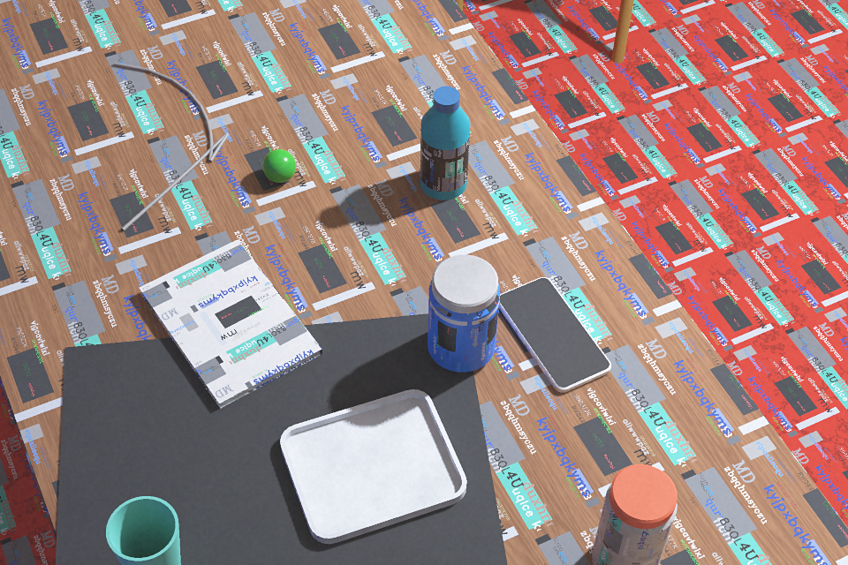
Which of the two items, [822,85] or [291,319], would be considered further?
[822,85]

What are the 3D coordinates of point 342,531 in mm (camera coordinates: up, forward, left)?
(-244, 1333, 80)

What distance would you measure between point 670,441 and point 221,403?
472 millimetres

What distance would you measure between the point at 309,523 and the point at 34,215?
532 millimetres

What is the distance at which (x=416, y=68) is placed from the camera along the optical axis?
1753 millimetres

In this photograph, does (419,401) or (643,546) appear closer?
(643,546)

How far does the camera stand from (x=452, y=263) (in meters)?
1.40

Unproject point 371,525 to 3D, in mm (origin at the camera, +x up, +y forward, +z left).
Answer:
(-239, 1337, 52)

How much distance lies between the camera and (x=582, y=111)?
9.874 feet

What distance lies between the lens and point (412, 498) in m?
1.37

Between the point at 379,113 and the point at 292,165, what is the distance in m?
0.15

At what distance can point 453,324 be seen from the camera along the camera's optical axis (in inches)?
54.74

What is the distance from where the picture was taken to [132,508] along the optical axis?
4.148 feet

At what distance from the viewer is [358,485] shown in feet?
4.51

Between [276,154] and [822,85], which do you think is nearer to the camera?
[276,154]

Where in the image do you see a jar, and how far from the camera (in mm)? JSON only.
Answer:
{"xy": [463, 313], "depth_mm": 1380}

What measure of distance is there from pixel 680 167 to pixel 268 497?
1.76 m

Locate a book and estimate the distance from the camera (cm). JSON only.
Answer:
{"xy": [230, 323], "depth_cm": 148.7}

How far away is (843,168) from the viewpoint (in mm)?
2915
